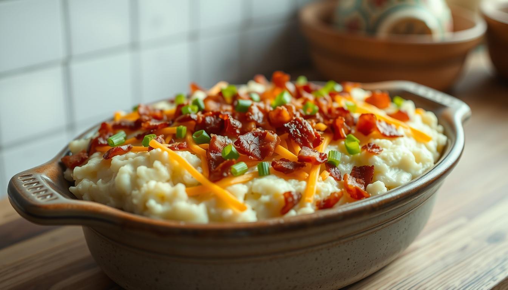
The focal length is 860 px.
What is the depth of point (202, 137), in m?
0.877
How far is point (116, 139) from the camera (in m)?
0.891
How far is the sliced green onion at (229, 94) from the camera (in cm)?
97.6
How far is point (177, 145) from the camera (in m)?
0.864
